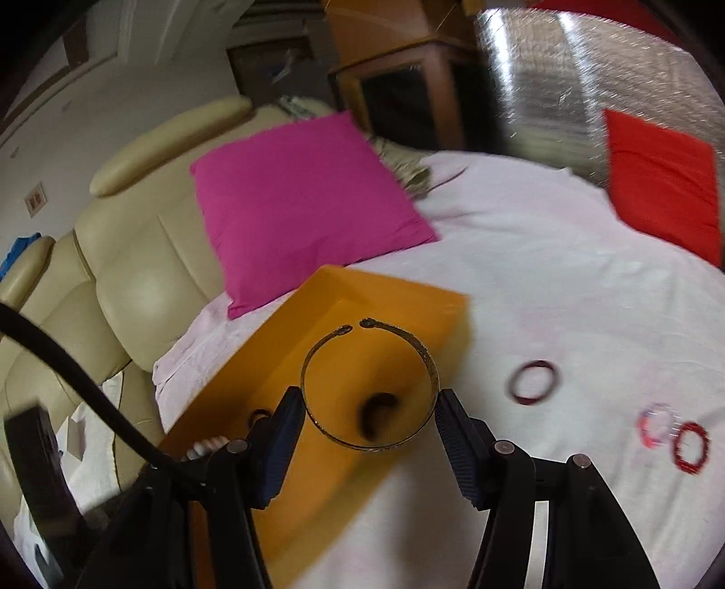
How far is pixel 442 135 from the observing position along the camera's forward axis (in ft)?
2.323

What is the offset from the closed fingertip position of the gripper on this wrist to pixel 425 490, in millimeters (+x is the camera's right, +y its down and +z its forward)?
(45, 99, 59)

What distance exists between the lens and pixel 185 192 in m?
0.491

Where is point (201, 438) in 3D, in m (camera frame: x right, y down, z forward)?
(-0.193, 0.140, 0.263)

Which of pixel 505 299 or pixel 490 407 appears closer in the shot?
pixel 490 407

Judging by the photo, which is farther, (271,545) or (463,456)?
(271,545)

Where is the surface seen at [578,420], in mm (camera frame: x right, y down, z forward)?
(190, 91, 186)

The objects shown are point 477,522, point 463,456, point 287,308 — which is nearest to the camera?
point 463,456

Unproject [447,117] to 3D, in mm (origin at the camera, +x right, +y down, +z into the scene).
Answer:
(241, -604, 649)

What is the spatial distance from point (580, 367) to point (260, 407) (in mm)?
352

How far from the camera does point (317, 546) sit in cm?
15.3

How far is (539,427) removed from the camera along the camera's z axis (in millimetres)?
196

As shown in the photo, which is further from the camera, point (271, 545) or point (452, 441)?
point (271, 545)

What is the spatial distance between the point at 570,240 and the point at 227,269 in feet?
1.934

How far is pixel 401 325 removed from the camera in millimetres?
318

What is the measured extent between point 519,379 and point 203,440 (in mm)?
349

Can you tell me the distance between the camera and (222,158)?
416mm

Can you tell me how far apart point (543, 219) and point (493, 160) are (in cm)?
21.1

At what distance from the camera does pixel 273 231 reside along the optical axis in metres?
0.403

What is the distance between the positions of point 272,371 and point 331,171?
0.343 metres

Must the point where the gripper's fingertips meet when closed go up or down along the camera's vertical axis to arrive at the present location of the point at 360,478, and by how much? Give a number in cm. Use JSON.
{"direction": "down", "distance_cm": 7.1}

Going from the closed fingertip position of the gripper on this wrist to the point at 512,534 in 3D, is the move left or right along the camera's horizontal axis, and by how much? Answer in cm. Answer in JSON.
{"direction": "right", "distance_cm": 3.0}

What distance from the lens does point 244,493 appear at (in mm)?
60

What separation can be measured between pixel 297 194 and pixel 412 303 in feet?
0.908

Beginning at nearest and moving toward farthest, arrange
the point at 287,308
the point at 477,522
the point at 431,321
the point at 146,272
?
the point at 477,522 < the point at 431,321 < the point at 287,308 < the point at 146,272

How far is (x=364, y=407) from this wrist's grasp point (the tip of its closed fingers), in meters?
0.119

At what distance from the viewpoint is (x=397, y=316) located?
1.063 feet
